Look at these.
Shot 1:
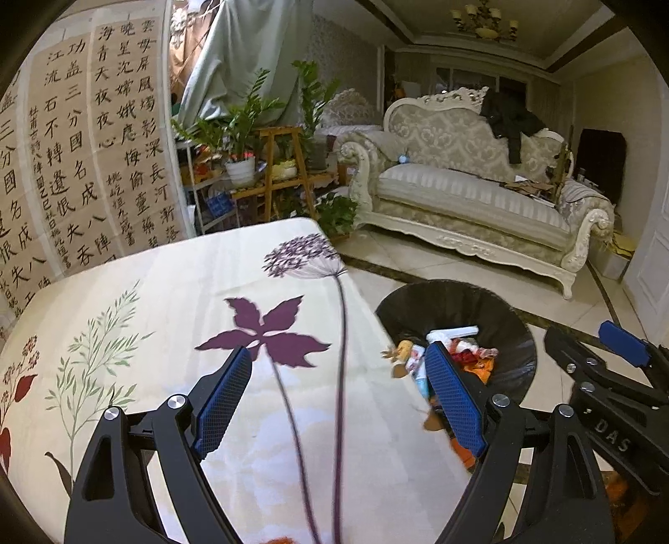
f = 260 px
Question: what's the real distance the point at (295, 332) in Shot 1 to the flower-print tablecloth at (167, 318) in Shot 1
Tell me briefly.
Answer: About 167 millimeters apart.

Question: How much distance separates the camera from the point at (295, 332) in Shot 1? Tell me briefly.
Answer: 248 millimeters.

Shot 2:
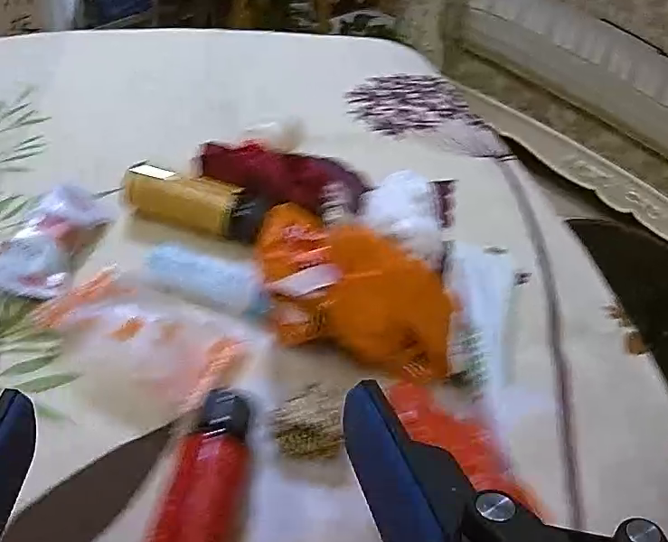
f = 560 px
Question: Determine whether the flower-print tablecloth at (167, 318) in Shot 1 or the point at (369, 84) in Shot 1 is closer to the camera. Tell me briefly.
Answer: I'd say the flower-print tablecloth at (167, 318) in Shot 1.

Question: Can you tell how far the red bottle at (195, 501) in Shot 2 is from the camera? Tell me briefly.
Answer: It's 141 millimeters away.

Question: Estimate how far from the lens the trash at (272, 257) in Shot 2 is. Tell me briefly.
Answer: I'd estimate 196 millimeters.

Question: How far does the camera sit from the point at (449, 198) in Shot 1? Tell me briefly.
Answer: Estimated at 1293 millimeters.

